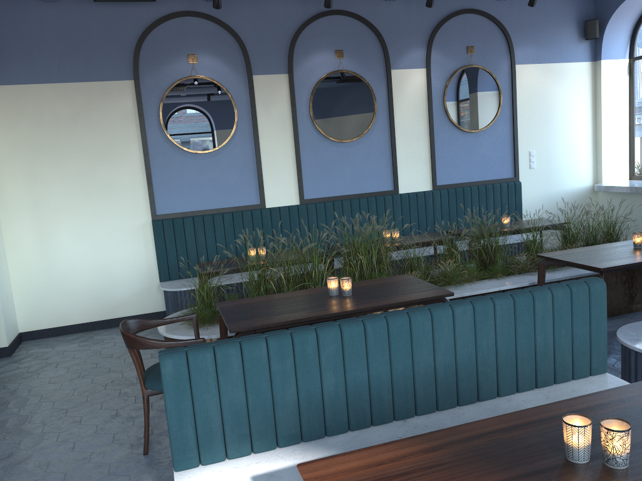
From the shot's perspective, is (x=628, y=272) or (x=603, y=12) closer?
(x=628, y=272)

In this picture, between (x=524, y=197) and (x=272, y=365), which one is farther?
(x=524, y=197)

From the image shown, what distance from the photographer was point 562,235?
215 inches

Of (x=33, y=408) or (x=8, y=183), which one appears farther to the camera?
(x=8, y=183)

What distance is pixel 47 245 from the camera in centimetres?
595

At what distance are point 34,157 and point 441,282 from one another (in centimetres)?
435

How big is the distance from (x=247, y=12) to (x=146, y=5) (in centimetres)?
109

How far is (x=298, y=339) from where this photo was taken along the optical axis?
2370mm

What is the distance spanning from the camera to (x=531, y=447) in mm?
1691

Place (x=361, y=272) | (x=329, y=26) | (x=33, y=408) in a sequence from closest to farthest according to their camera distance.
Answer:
(x=33, y=408), (x=361, y=272), (x=329, y=26)

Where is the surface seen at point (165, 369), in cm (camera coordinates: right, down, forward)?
(-62, 52, 222)

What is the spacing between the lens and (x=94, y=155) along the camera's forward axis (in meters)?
5.98

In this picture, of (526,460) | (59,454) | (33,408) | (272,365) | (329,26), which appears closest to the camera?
(526,460)

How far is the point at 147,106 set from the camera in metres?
6.07

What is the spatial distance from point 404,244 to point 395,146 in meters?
2.22

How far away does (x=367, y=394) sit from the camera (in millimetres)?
2496

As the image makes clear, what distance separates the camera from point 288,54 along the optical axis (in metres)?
6.45

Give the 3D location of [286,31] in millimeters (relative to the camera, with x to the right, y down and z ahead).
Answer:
(-402, -2421, 6418)

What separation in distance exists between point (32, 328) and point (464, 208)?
5.33 m

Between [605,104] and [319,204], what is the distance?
4326mm

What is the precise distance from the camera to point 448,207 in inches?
284

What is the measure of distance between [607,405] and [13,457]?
3375 millimetres

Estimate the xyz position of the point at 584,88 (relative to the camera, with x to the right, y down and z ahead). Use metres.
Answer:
(3.65, -2.10, 7.69)
